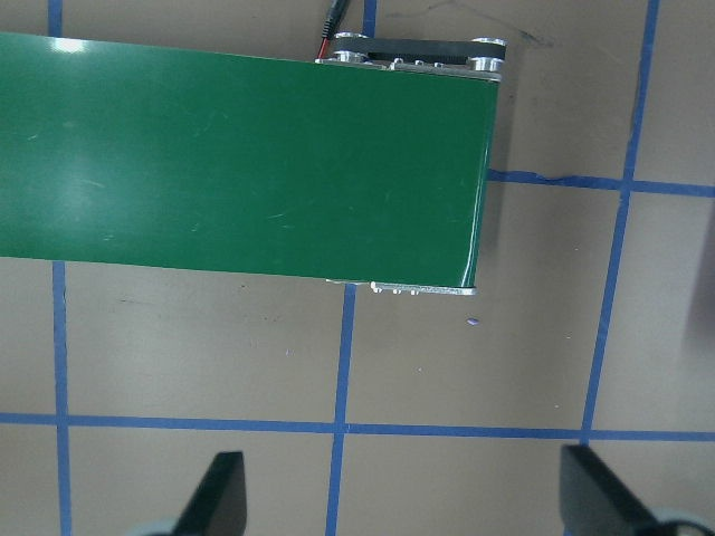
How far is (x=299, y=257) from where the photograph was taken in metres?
0.370

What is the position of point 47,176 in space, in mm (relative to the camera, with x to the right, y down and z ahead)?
(-213, -61, 349)

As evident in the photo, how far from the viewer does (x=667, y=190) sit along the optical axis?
0.457 m

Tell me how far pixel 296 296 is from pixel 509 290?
0.190m

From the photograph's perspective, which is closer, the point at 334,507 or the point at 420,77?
the point at 420,77

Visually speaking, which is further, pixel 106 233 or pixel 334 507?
pixel 334 507

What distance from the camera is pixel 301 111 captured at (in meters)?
0.354

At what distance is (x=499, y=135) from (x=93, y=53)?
0.310 metres

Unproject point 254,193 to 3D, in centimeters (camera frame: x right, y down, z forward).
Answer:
(-7.5, -5.2, 36.1)

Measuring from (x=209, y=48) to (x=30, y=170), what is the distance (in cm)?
15.9

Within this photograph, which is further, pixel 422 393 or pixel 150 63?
pixel 422 393

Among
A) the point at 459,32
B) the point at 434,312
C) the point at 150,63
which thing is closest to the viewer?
the point at 150,63

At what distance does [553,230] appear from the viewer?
455 mm

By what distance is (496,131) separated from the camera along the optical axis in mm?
434

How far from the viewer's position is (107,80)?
34.2cm

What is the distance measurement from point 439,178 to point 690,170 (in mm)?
251

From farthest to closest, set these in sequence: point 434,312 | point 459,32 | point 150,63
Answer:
1. point 434,312
2. point 459,32
3. point 150,63

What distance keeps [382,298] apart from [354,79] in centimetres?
18.7

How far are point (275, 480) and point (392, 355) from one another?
16.1 cm

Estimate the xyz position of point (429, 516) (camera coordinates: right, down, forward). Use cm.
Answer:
(6.5, 24.1, 49.9)

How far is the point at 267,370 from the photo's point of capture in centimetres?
45.8

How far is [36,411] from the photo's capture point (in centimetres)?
44.8

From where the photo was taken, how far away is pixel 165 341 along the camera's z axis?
1.460 ft
